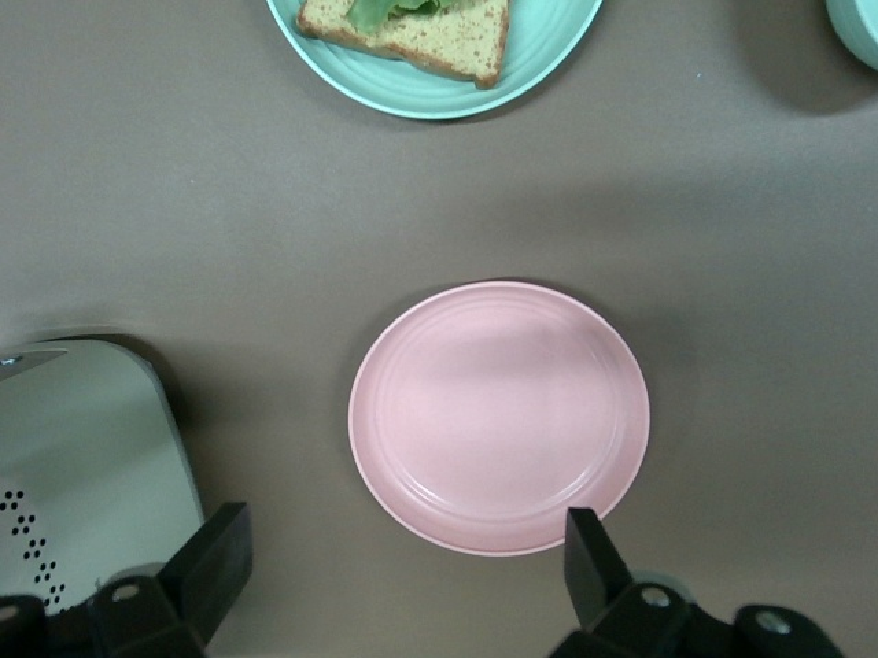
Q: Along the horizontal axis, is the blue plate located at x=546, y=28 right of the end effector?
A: Yes
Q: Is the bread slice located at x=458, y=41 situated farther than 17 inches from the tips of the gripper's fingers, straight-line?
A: No
